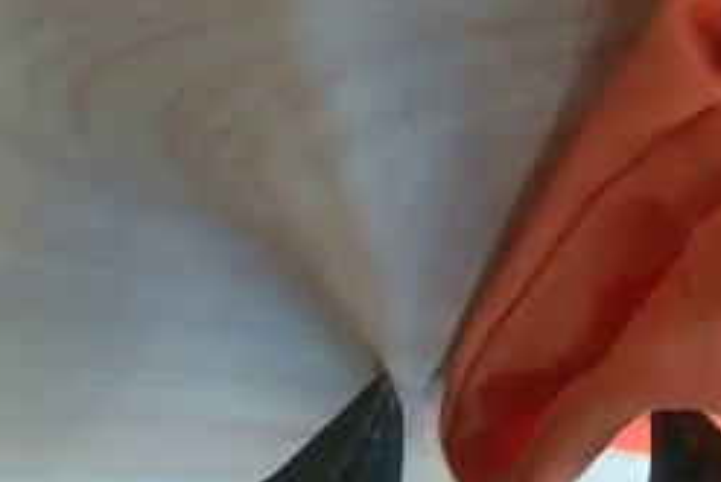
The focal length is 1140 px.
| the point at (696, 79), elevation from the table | 0.0 cm |
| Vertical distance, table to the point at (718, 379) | 1.6 cm |
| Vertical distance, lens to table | 7.7 cm |
